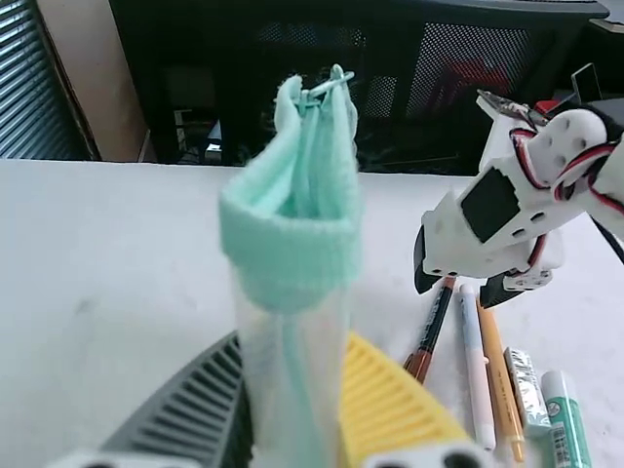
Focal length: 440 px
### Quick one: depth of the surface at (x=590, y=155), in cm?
Depth: 18.5 cm.

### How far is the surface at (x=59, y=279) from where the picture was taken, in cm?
Its depth is about 34.5 cm.

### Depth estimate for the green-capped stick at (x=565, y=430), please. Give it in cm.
26.6 cm from the camera.

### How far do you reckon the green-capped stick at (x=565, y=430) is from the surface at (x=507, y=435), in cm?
Looks like 3.5 cm.

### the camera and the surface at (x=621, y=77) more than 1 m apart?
Yes

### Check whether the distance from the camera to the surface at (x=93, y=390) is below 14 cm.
No

